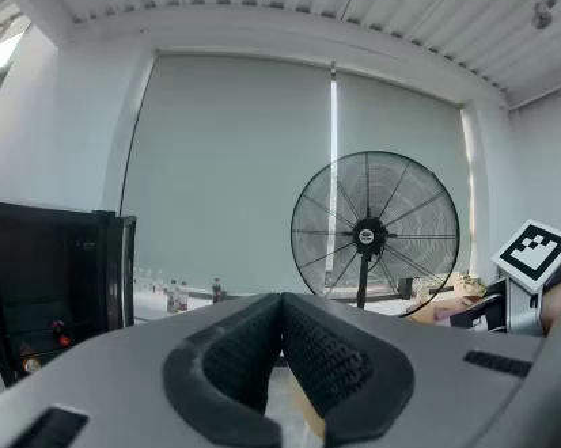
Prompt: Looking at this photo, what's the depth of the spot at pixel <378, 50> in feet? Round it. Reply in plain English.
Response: The depth is 5 ft.

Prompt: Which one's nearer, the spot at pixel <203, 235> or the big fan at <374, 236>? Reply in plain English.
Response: Closer: the big fan at <374, 236>

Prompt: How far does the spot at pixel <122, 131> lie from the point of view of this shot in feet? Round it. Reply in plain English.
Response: The depth is 5 ft.

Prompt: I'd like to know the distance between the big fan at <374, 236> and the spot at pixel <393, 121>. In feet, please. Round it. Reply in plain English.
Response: Close to 5 ft.

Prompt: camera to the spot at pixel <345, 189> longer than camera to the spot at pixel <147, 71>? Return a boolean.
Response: False

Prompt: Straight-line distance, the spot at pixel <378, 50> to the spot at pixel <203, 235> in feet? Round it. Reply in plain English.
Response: My estimate is 8 ft.

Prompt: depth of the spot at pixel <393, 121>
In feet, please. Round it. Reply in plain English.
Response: Approximately 6 ft.

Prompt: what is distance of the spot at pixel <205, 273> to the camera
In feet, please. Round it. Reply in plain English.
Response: Roughly 5 ft from the viewpoint.

